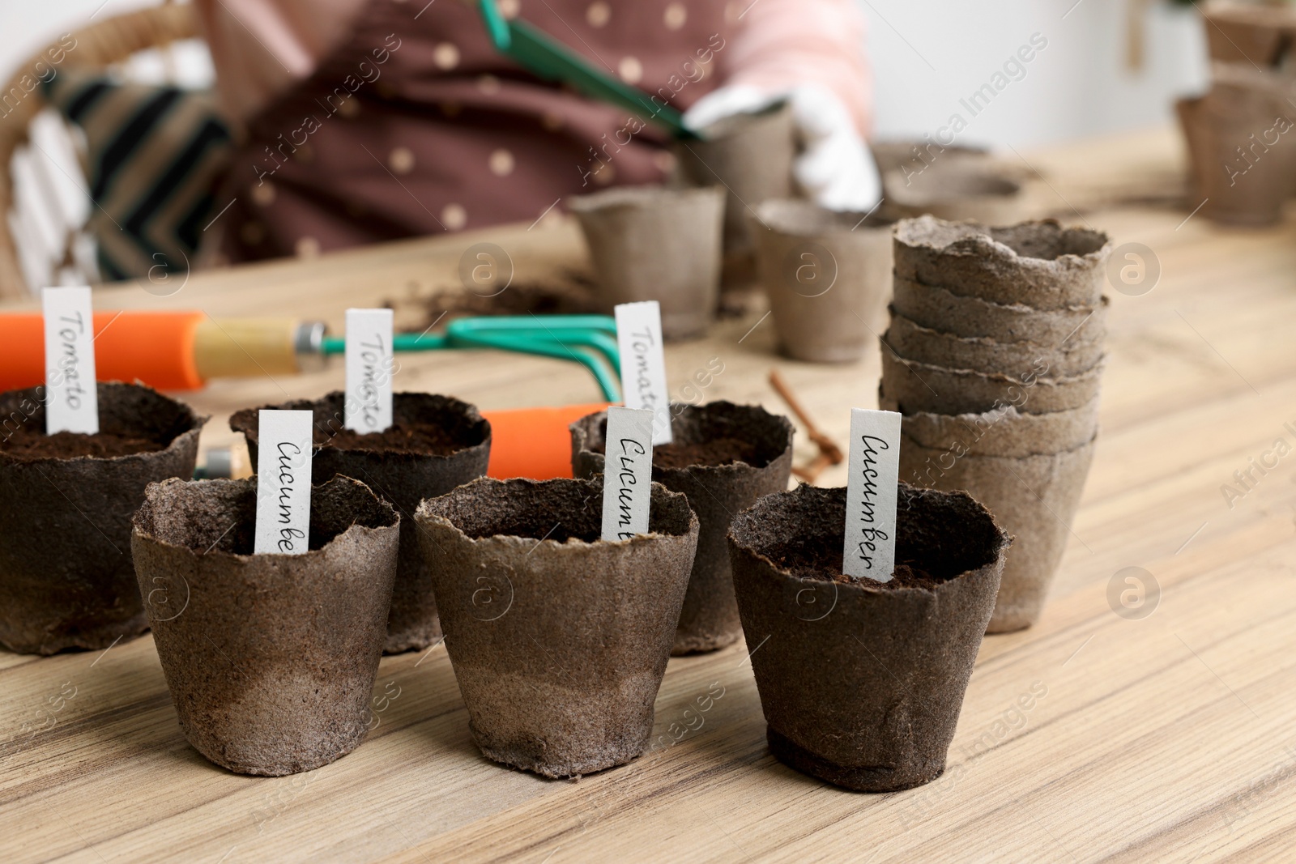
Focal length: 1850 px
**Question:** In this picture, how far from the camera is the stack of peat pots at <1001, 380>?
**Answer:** From the viewpoint of this photo, the stack of peat pots at <1001, 380> is 619 millimeters away.

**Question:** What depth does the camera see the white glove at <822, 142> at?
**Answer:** Measured from the camera, the white glove at <822, 142> is 942 millimeters away.

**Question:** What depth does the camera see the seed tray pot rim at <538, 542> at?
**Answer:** The camera sees the seed tray pot rim at <538, 542> at a depth of 550 millimeters.

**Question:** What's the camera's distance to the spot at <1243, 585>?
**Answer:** From the lens, the spot at <1243, 585> is about 671 millimeters away.

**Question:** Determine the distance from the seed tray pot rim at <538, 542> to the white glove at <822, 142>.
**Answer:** The straight-line distance between the seed tray pot rim at <538, 542> and the white glove at <822, 142> is 448 millimeters.

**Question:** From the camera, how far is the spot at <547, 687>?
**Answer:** The photo places the spot at <547, 687> at a depth of 565 millimeters.

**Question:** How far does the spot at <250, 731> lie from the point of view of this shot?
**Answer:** Judging by eye, the spot at <250, 731> is 569 millimeters from the camera.

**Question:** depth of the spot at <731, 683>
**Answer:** From where the picture was taken, the spot at <731, 683> is about 622 millimeters away.

